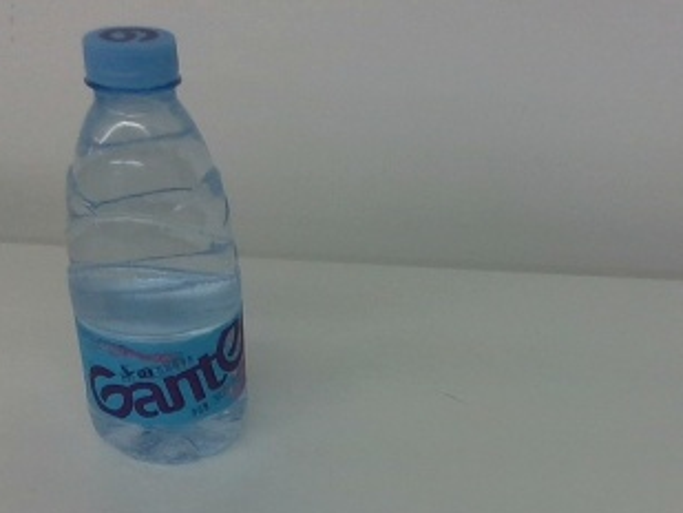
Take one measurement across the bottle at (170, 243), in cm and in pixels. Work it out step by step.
Actual span ~ 6.1 cm
Endpoints: (69, 250), (232, 239)
Span in pixels = sqrt((232 - 69)**2 + (250 - 239)**2) = 163 px
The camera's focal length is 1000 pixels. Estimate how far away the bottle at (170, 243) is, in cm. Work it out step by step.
Distance = focal length * actual span / span in pixels = 1000 * 6.1 / 163 = 37.4 cm
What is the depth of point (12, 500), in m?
0.389
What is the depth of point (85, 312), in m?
0.378
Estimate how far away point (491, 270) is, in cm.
64.8
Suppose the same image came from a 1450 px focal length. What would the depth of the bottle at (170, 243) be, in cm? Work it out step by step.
Distance = focal length * actual span / span in pixels = 1450 * 6.1 / 163 = 54.3 cm
